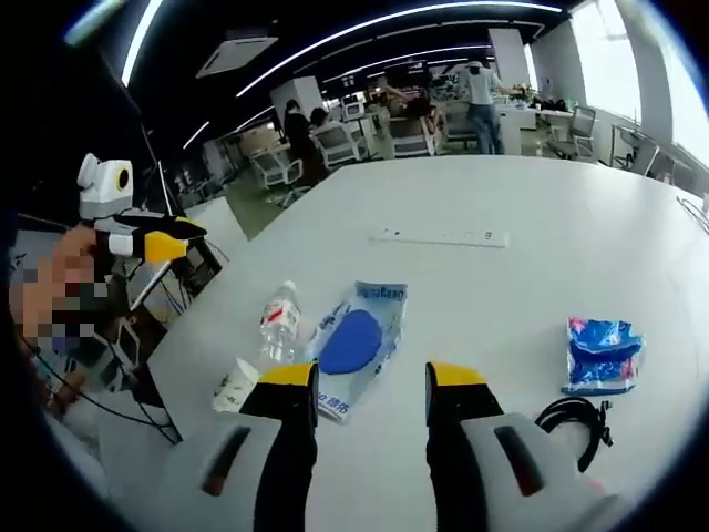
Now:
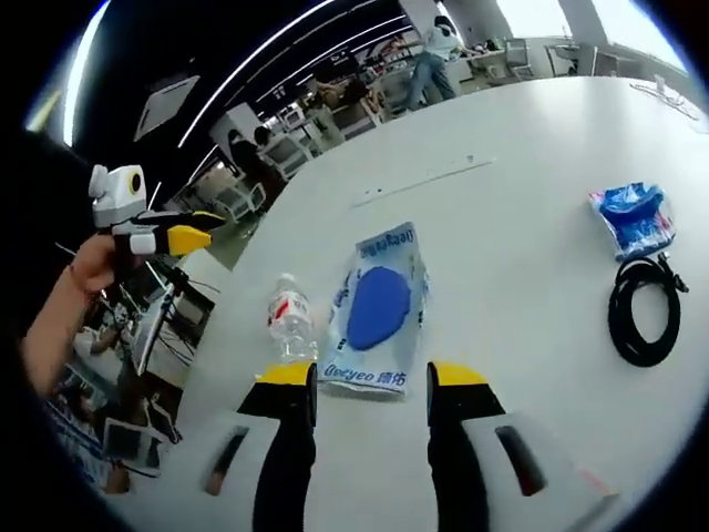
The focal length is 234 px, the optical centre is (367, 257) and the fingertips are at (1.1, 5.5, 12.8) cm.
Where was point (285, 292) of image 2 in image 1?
[282, 300]
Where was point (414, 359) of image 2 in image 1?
[361, 397]
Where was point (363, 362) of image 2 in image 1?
[323, 384]
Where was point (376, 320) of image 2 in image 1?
[345, 354]
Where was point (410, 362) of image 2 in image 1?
[356, 399]
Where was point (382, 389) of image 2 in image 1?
[328, 411]
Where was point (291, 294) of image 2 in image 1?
[287, 304]
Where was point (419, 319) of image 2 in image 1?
[376, 370]
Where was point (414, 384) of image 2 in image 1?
[353, 415]
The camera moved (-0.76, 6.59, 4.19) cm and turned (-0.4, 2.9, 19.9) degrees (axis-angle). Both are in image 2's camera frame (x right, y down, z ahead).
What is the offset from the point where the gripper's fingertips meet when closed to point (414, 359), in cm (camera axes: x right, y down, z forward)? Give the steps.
Match in image 1: (361, 397)
Lens distortion: too large to triangulate
Estimated depth ≈ 20.2 cm
Right of the camera ≈ 4.5 cm
Down from the camera ≈ 9.6 cm
From the fingertips = (right, down, depth) - fingertips = (4.5, 9.6, 20.2) - (1.1, 5.5, 12.8) = (3.4, 4.1, 7.4) cm
Would the fingertips close on that exact spot? no
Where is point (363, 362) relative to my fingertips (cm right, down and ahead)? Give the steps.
Match in image 1: (323, 384)
Lens distortion: too large to triangulate
Estimated depth ≈ 23.1 cm
Right of the camera ≈ -0.3 cm
Down from the camera ≈ 11.2 cm
From the fingertips = (right, down, depth) - fingertips = (-0.3, 11.2, 23.1) - (1.1, 5.5, 12.8) = (-1.4, 5.7, 10.3) cm
Would the fingertips close on that exact spot? no
